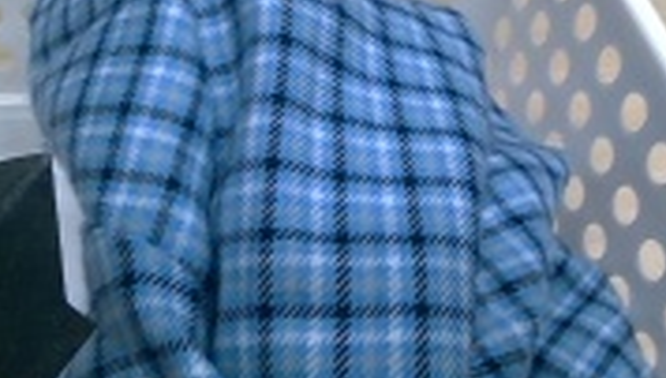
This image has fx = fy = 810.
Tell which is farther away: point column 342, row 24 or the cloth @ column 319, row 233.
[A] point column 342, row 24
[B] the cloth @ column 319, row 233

[A]

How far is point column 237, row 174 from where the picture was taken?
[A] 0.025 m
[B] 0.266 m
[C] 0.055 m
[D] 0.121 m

[D]

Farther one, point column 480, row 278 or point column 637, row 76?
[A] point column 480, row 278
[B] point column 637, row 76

[B]

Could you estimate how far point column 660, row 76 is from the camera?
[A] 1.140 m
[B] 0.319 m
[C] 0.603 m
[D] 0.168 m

[D]

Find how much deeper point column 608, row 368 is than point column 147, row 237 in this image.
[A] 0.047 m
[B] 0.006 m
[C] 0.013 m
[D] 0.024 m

[A]

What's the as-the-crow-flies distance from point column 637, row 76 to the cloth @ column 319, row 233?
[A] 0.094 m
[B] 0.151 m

[A]

